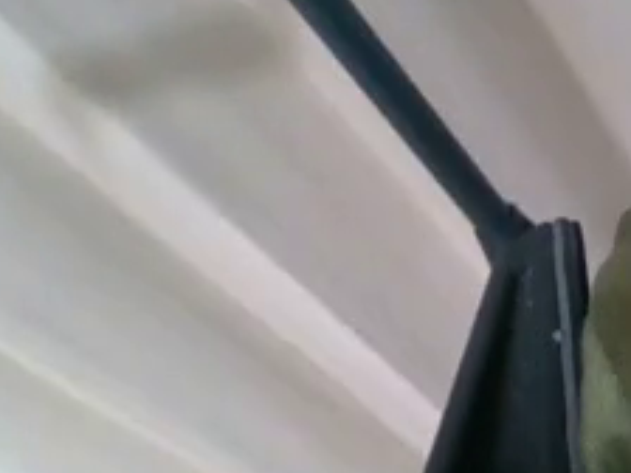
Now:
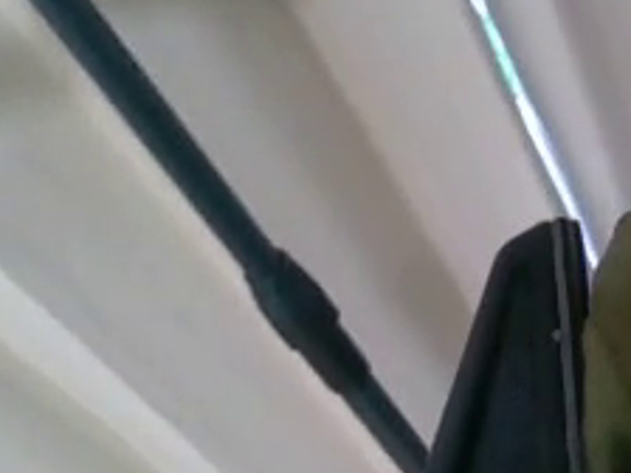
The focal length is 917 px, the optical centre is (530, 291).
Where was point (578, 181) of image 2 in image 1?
out of view
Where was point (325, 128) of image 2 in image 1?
[534, 69]
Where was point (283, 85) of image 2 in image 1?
[492, 30]
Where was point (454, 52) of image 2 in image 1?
out of view
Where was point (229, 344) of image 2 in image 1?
[444, 291]
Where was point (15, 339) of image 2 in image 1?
[250, 294]
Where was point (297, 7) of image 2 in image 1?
out of view
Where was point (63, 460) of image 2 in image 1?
[295, 404]
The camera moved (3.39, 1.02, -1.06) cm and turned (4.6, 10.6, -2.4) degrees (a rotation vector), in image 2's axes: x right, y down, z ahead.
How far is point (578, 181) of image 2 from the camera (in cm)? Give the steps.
Match in image 1: out of view, so can't triangulate
Depth ~ 71.7 cm
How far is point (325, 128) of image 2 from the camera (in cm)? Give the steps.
Match in image 1: (534, 69)
Lens distortion: small
With the camera's turn undone = (534, 69) rotated by (-4.6, -10.6, 2.4) degrees = (372, 140)
Shift in x = 372 - 325 = 47 px
Pixels from centre = 372 - 530 = -158 px
Depth = (focal length * move right - pixels from centre * move ahead) / shift = (917 * 3.39 - (-158) * (-1.06)) / 47 = (3108.63 - 167.48) / 47 = 2941.15 / 47 = 62.6 cm
